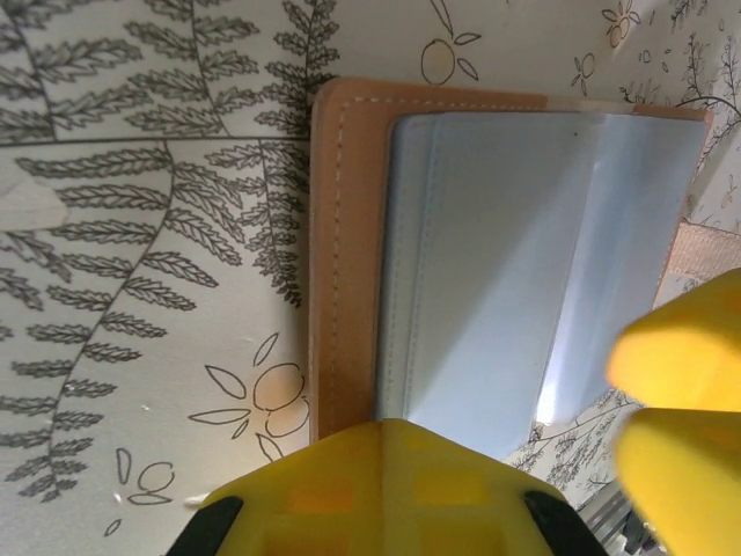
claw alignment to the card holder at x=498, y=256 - Right 0.025 meters and up 0.033 meters.
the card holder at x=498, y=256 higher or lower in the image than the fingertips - Higher.
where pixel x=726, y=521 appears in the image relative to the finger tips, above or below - Below.
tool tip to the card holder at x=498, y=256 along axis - 0.022 meters.
